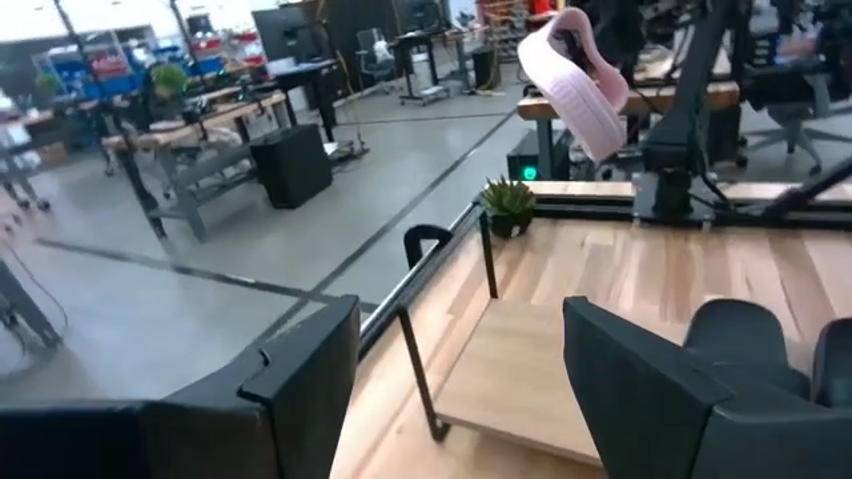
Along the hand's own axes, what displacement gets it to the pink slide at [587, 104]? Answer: Measured from the fingertips in the end effector's frame, the pink slide at [587, 104] lies 9.9 cm to the right, 4.4 cm up and 21.6 cm forward.
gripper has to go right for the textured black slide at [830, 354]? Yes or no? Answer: yes
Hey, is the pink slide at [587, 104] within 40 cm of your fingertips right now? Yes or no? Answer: yes
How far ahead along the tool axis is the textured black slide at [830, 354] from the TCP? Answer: The textured black slide at [830, 354] is 22.9 cm ahead.
